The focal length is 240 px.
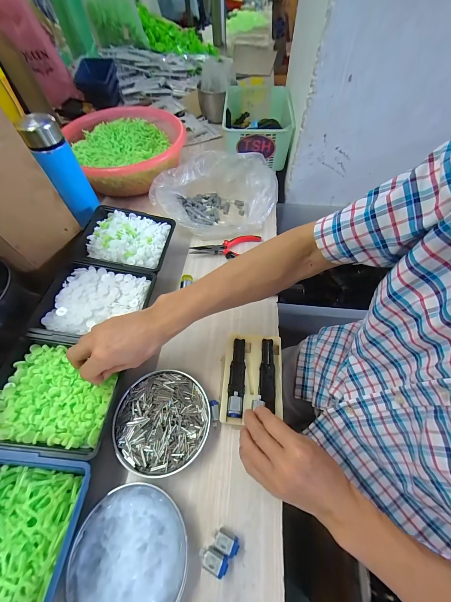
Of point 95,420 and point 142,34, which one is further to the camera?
point 142,34

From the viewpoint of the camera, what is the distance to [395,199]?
0.234m

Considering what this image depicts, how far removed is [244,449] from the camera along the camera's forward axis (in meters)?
0.301

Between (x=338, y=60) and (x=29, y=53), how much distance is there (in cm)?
92.6

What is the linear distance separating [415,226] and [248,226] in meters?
0.359

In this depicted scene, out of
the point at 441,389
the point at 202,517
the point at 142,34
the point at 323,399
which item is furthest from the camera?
the point at 142,34

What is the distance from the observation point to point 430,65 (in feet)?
1.543

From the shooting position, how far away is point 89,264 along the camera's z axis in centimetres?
43.3

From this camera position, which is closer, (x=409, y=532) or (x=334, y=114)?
(x=409, y=532)

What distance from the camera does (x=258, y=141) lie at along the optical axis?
633 mm

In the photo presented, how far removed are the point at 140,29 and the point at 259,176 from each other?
1.383 metres

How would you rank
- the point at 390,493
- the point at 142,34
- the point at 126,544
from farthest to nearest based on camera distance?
the point at 142,34 → the point at 390,493 → the point at 126,544

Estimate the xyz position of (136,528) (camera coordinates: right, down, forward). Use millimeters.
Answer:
(-104, 266, 281)

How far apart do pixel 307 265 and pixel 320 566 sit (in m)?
0.806

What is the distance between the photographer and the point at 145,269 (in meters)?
0.444

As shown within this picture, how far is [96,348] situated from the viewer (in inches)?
11.52

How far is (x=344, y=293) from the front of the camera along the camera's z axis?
0.753 meters

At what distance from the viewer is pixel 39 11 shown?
0.884 meters

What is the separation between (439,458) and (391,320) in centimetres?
14.5

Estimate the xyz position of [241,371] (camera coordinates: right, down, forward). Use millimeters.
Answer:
(26, 111, 379)

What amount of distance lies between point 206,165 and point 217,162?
28 millimetres

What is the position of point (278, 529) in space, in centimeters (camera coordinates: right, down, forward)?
(6.5, 28.1, 29.7)

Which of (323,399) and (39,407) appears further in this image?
(323,399)
